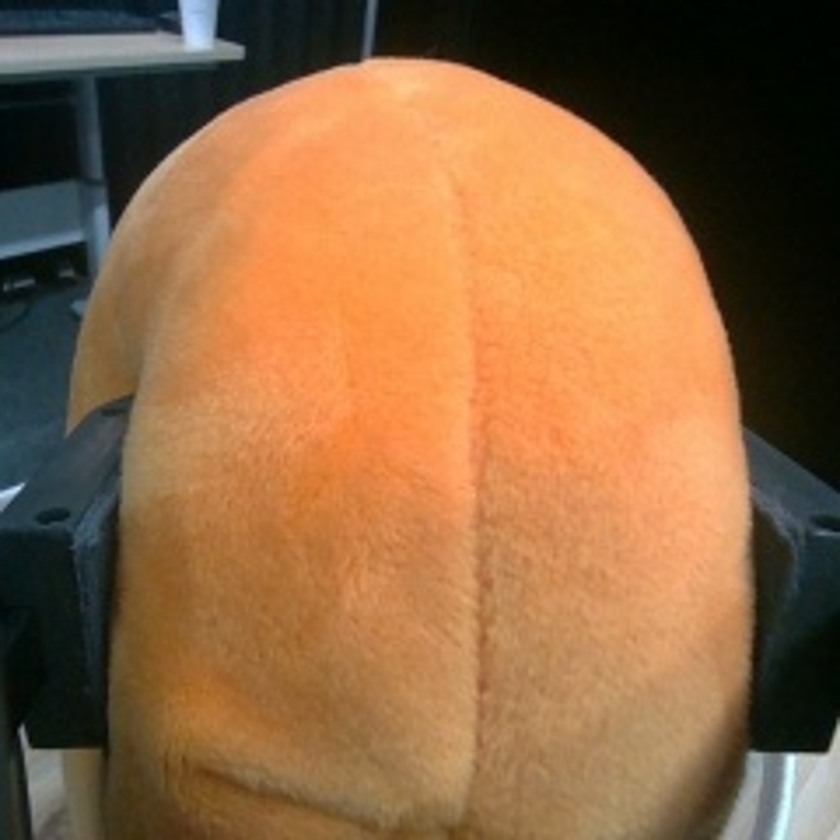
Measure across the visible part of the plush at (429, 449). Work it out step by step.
Physical span ≈ 5.9 cm
Edges: (127, 449), (743, 449)
Span in the image = 743 - 127 = 616 px
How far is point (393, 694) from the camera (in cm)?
6.1
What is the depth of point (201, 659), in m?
0.066
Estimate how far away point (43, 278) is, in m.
2.138
